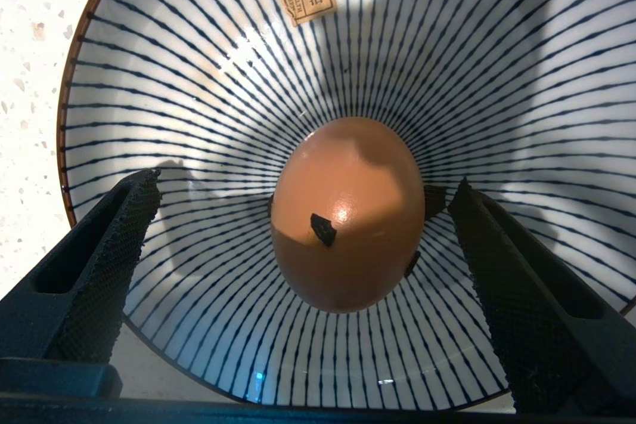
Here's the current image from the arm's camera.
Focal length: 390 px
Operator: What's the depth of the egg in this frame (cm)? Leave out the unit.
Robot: 9.4
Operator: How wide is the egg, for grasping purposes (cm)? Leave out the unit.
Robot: 4.1
